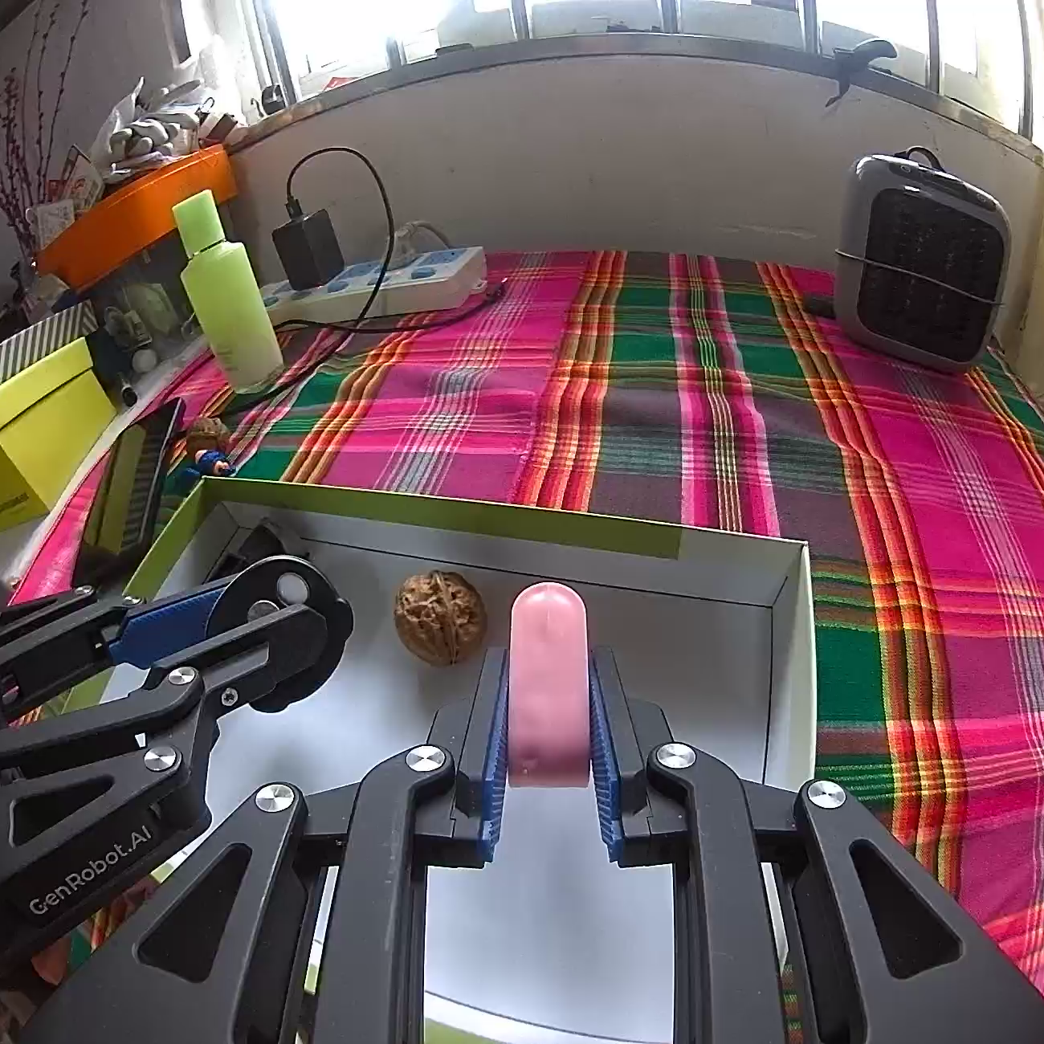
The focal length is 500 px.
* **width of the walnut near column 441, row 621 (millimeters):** 28
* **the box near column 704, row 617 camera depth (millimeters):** 154
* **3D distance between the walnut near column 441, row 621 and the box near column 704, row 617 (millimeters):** 84
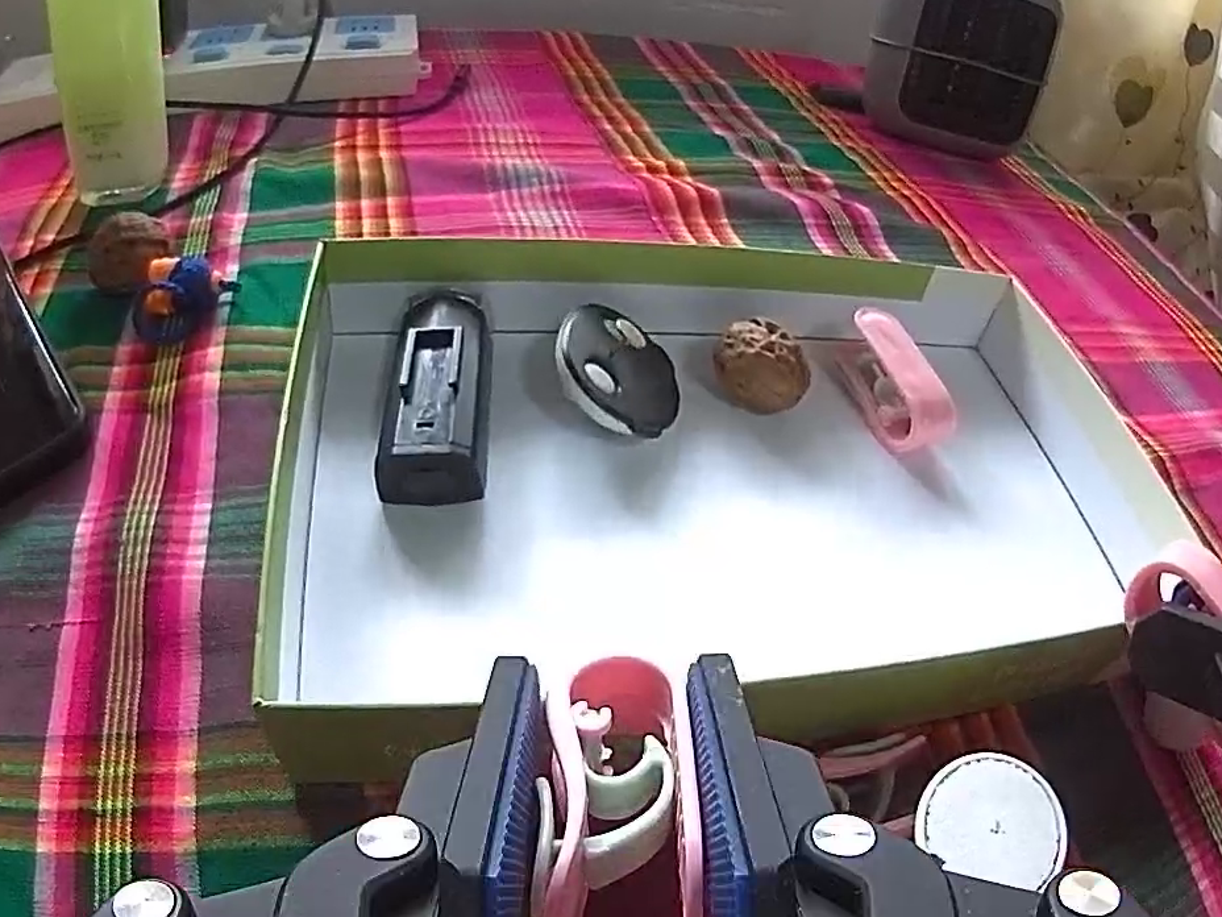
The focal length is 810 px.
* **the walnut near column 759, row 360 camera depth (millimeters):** 229
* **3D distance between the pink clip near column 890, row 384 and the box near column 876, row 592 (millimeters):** 70
